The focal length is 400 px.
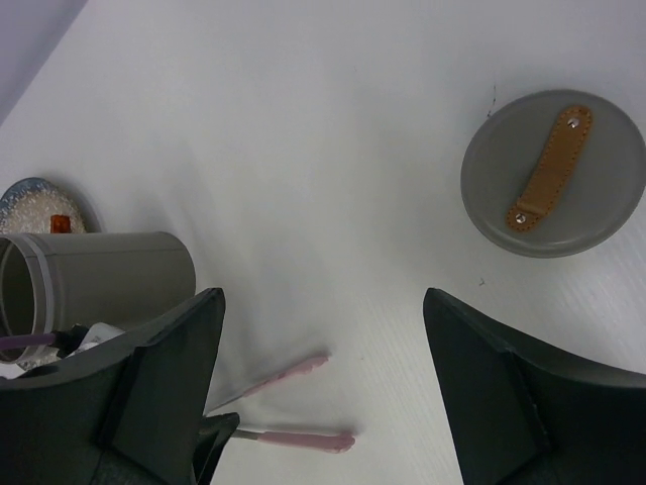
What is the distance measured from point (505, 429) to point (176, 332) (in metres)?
0.082

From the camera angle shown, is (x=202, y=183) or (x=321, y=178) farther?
(x=202, y=183)

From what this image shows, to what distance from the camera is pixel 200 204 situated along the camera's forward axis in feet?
1.368

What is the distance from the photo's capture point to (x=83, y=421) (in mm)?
65

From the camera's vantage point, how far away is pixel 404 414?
1.056 ft

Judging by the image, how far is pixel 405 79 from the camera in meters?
0.311

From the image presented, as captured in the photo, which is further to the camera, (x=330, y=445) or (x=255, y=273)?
(x=255, y=273)

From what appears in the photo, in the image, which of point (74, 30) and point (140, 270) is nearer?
point (140, 270)

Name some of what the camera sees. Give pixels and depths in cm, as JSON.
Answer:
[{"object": "lid", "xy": [596, 202], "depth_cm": 24.0}, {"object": "lunch box", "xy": [111, 275], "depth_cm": 34.4}]

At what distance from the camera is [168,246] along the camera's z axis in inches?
16.20

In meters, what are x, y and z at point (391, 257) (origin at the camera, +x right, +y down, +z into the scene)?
(0.052, 0.008, 0.322)

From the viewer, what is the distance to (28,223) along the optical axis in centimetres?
56.0

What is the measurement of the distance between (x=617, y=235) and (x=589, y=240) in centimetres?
2.3

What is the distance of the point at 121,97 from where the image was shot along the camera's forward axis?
0.469 meters

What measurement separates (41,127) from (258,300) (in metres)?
0.435

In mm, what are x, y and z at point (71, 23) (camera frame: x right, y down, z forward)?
(-334, -291, 511)

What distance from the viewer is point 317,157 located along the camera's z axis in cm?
35.1

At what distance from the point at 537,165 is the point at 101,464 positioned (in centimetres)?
26.4
